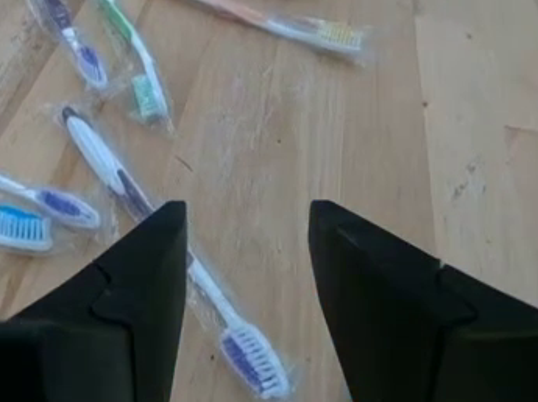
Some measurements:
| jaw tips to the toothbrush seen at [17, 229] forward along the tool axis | 10.3 centimetres |
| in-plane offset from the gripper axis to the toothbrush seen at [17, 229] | left by 9.3 centimetres, then down by 6.6 centimetres |
